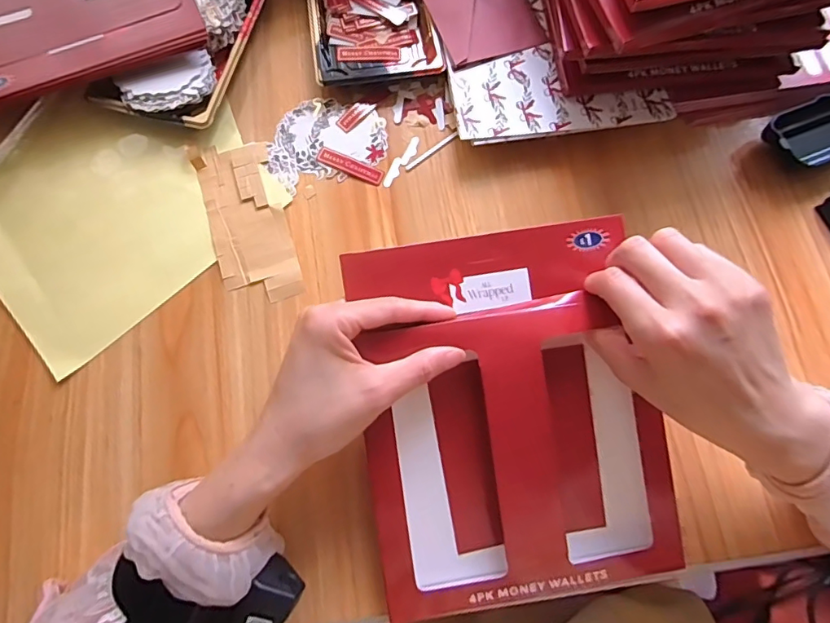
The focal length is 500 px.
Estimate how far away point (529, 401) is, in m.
0.315
